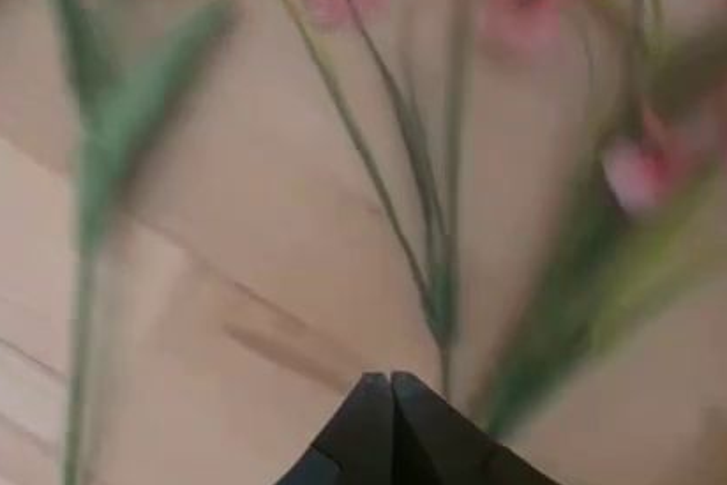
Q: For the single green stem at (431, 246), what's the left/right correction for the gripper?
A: 2.3 centimeters to the right.
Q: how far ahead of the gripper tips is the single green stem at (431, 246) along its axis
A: Still 8.8 centimeters.
